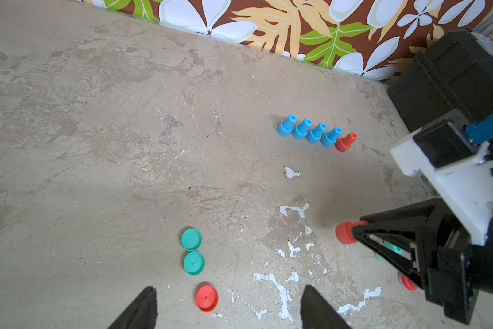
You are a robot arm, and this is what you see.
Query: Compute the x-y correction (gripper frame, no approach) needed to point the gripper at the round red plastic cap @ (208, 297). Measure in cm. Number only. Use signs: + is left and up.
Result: (2.7, -13.8)
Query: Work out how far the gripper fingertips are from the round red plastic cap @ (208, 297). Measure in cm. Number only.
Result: 17.2
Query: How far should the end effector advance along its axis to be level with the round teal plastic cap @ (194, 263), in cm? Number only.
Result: 12.4
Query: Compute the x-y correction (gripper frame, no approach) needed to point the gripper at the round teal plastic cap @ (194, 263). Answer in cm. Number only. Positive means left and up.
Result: (4.6, -11.3)
